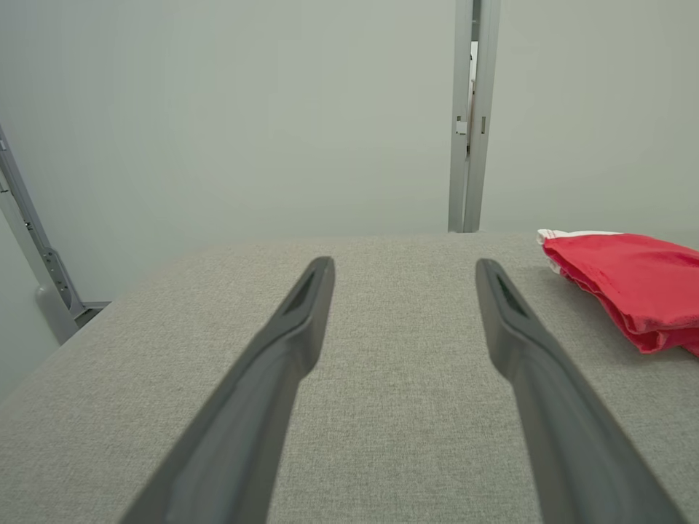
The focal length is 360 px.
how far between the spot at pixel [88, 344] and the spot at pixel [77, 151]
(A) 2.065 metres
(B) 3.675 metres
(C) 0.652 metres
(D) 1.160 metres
(C)
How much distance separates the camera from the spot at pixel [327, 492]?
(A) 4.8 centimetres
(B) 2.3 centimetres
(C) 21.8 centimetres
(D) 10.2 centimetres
(C)
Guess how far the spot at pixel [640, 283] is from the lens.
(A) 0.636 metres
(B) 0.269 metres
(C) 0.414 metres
(B)
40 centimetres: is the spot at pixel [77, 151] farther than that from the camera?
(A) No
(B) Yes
(B)
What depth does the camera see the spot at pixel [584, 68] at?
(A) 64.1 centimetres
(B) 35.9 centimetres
(A)
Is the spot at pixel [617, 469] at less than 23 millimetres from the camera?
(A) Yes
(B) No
(B)
